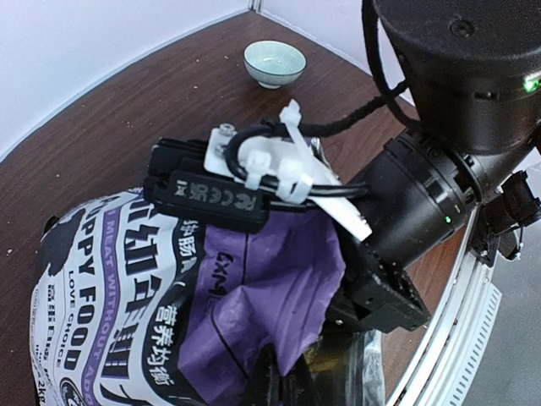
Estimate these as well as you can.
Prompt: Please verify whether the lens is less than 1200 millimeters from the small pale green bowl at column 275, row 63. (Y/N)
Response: Y

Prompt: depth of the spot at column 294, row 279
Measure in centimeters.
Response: 9.4 centimeters

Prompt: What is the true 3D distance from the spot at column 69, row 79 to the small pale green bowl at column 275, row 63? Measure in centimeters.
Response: 39.9 centimeters

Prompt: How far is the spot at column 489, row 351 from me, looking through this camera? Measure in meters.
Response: 0.340 meters

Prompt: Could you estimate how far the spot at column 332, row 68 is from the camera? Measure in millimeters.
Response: 561 millimeters

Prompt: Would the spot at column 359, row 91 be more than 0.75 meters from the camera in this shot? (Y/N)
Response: N

